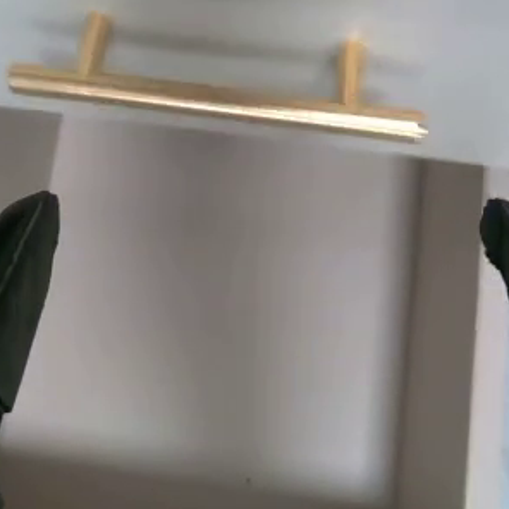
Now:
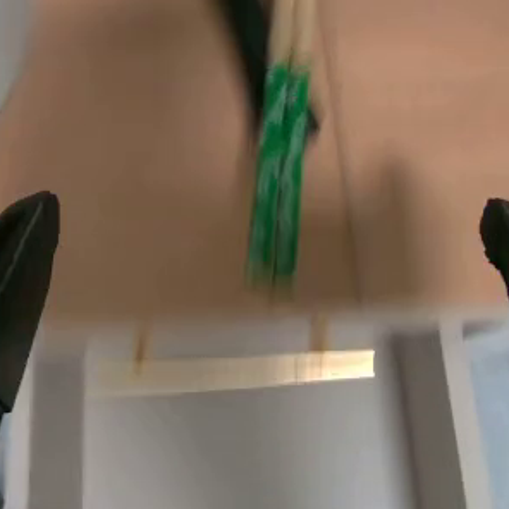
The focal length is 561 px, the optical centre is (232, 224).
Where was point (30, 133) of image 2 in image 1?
out of view
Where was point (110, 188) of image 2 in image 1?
out of view
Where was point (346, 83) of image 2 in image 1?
out of view
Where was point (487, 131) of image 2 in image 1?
out of view
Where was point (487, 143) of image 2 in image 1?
out of view
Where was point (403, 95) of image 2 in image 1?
out of view
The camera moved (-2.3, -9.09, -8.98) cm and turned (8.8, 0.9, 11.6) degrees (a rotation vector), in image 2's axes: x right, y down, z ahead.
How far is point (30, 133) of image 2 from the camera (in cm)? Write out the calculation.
In image 1: out of view, so can't triangulate
Estimated depth ≈ 19.5 cm
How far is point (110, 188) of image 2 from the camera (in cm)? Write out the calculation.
In image 1: out of view, so can't triangulate
Estimated depth ≈ 18.7 cm
